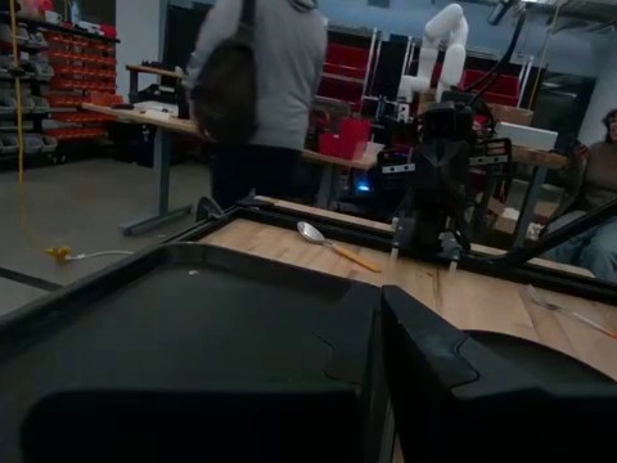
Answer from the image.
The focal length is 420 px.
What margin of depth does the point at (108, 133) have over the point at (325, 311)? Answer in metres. 4.21 m.
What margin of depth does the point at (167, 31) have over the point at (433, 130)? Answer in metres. 4.52 m.
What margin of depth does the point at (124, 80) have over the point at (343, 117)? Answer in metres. 2.76 m.
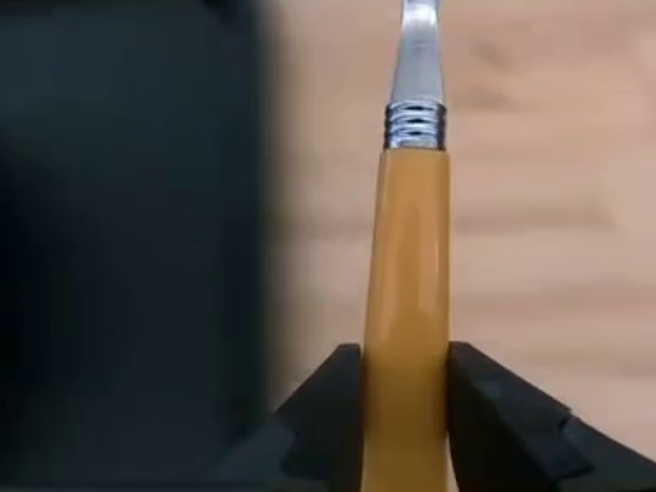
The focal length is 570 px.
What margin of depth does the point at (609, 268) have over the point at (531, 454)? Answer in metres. 0.13 m.
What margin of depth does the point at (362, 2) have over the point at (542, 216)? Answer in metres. 0.04 m.
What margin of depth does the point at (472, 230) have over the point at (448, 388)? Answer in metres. 0.11 m.
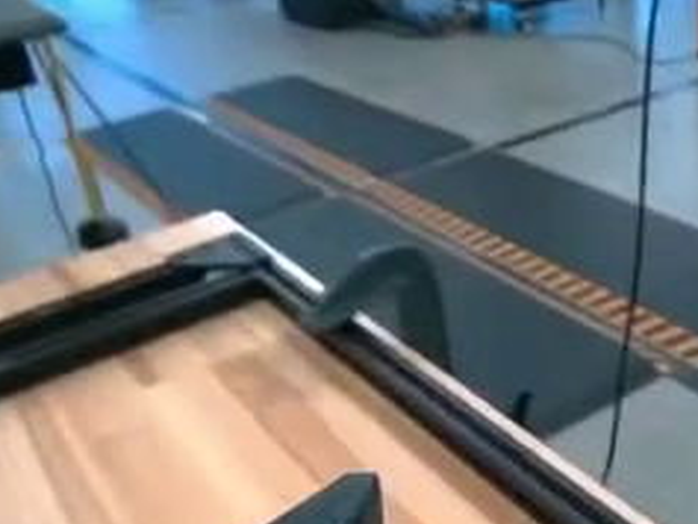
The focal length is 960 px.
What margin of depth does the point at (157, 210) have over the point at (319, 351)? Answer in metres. 2.62 m.
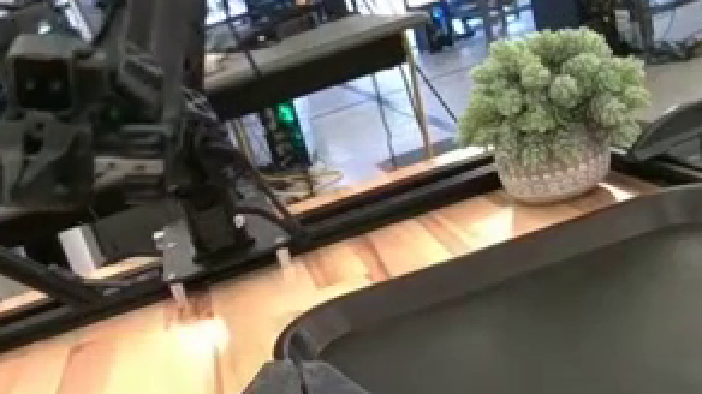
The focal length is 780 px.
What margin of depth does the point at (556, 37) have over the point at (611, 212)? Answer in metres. 0.09 m.
